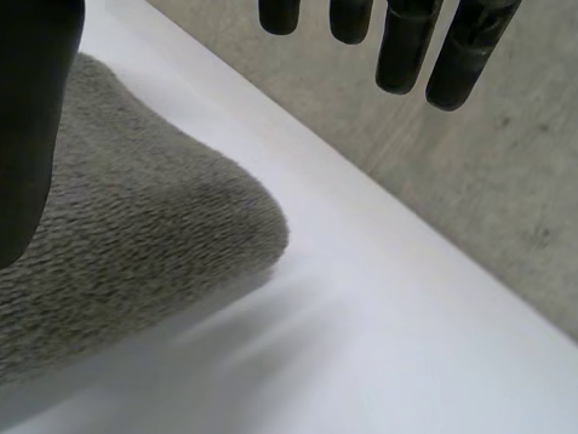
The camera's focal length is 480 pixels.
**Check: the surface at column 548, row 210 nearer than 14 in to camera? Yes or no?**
No

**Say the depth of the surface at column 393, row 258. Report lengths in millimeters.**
Roughly 481 mm

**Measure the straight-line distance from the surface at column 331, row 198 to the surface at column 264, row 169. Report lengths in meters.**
Roughly 0.081 m

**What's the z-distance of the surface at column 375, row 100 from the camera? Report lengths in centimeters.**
Roughly 63.4 cm

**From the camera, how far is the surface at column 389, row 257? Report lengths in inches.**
Roughly 18.9 in

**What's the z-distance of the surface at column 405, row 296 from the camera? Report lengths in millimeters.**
Roughly 432 mm

